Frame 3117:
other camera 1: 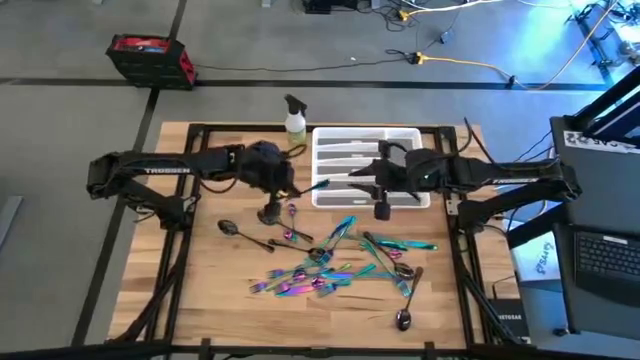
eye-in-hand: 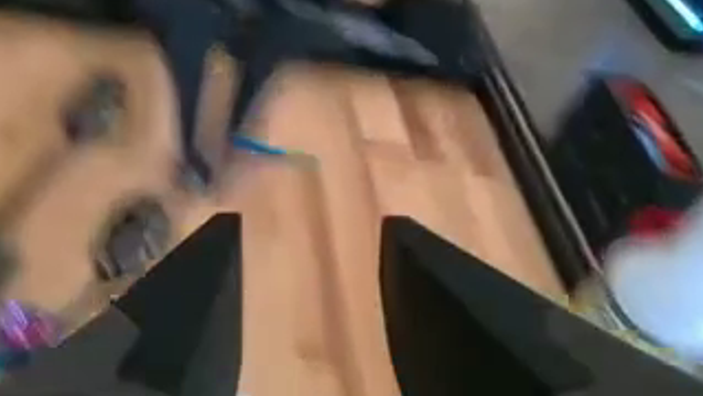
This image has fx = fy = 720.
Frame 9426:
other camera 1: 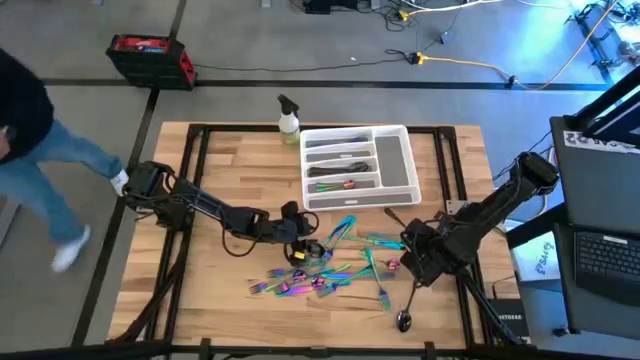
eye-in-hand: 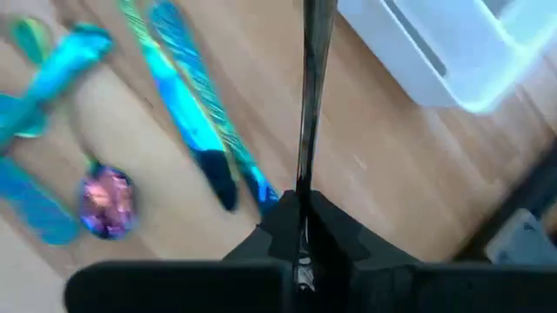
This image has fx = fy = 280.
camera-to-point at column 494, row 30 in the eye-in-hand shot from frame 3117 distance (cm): 303
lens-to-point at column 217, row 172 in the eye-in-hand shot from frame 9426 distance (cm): 18
